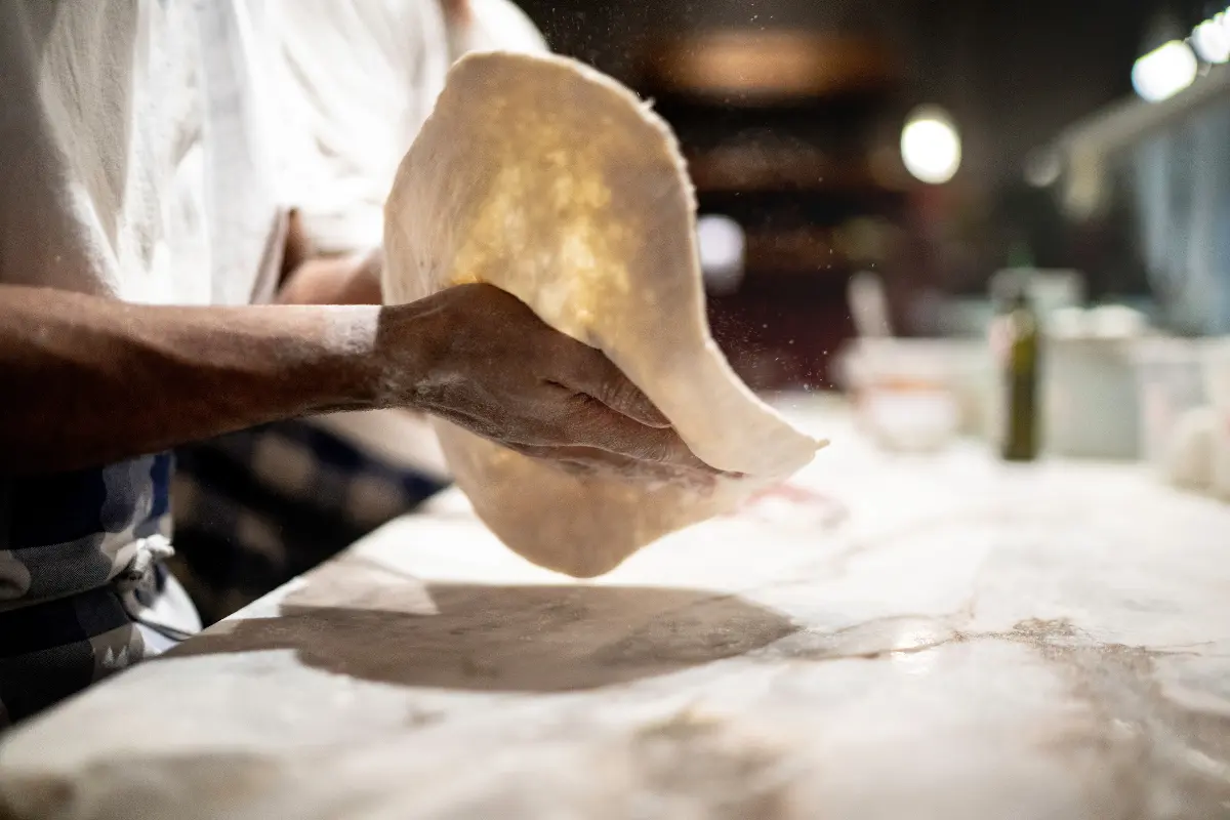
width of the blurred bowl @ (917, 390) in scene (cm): 22
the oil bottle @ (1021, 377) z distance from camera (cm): 139
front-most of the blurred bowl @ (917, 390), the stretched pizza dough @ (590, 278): stretched pizza dough
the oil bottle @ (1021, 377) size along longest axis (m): 0.22
